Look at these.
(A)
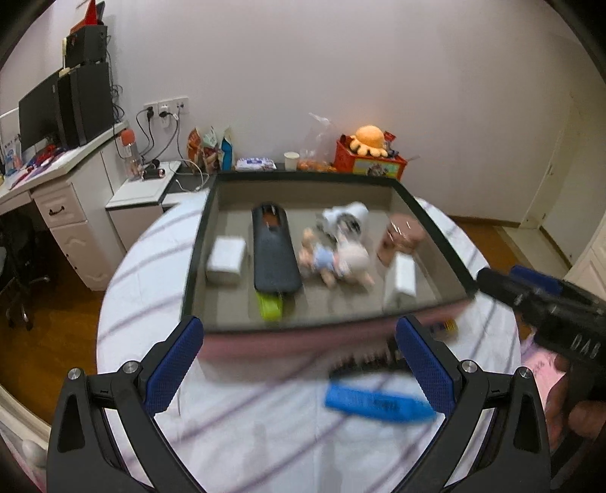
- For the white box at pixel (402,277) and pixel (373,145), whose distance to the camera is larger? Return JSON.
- {"estimate": "pixel (373,145)"}
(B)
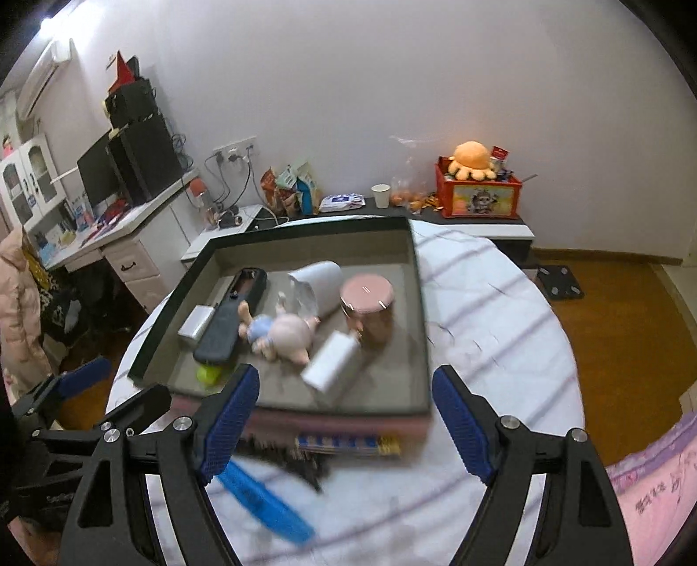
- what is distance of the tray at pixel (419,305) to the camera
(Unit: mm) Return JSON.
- {"estimate_mm": 229}
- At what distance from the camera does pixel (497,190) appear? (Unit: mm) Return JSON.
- {"estimate_mm": 886}
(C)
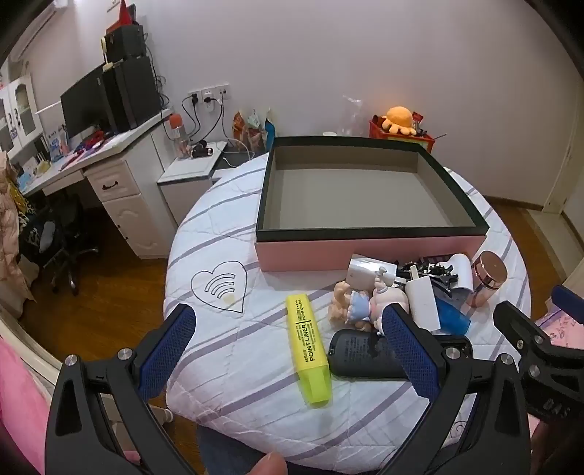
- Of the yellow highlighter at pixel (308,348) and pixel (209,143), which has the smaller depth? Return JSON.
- {"estimate": "yellow highlighter at pixel (308,348)"}
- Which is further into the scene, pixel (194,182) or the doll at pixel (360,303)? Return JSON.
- {"estimate": "pixel (194,182)"}
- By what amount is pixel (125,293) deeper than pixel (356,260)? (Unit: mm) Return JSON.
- {"estimate_mm": 843}
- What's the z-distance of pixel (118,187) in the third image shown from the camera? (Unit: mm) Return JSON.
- {"estimate_mm": 808}
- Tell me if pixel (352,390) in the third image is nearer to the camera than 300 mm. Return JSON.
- {"estimate": true}
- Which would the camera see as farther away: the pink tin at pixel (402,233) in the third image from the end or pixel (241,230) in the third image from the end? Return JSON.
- {"estimate": "pixel (241,230) in the third image from the end"}
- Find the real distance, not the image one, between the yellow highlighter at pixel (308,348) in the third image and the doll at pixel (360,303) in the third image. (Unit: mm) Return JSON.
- {"estimate_mm": 61}
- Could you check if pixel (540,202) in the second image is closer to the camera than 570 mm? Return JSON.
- {"estimate": false}
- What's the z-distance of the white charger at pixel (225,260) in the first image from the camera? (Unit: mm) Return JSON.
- {"estimate_mm": 234}
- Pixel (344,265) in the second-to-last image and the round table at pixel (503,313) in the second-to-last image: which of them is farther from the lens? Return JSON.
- {"estimate": "pixel (344,265) in the second-to-last image"}
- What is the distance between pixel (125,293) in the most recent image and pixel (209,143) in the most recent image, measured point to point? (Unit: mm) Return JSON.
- {"estimate_mm": 1031}
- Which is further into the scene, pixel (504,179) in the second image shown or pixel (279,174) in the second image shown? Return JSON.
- {"estimate": "pixel (279,174) in the second image shown"}
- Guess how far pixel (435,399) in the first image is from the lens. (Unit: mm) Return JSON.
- {"estimate_mm": 61}
